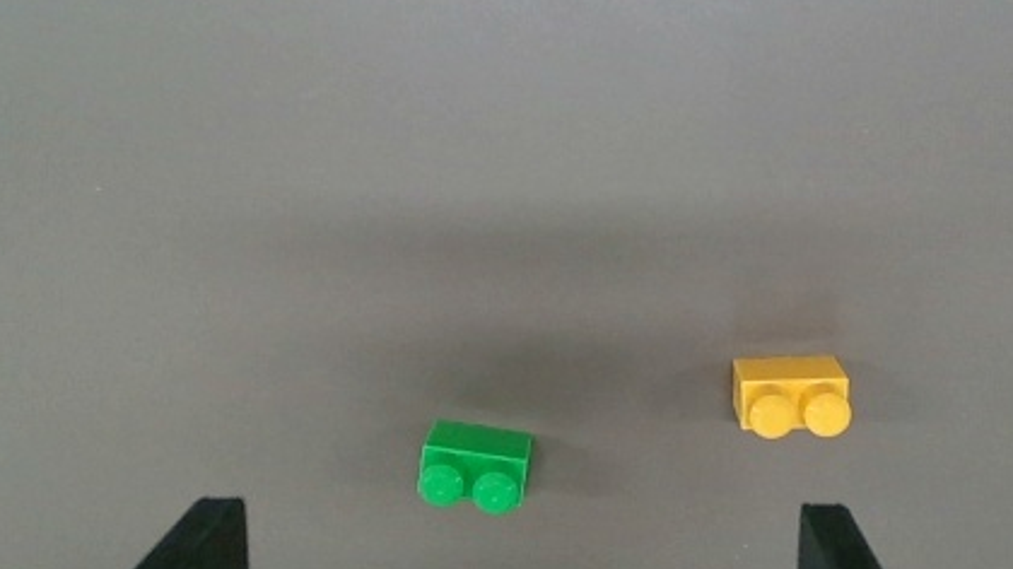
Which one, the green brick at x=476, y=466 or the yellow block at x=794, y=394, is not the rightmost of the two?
The green brick
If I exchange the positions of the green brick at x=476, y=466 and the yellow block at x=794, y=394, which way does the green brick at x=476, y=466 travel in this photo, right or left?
Right
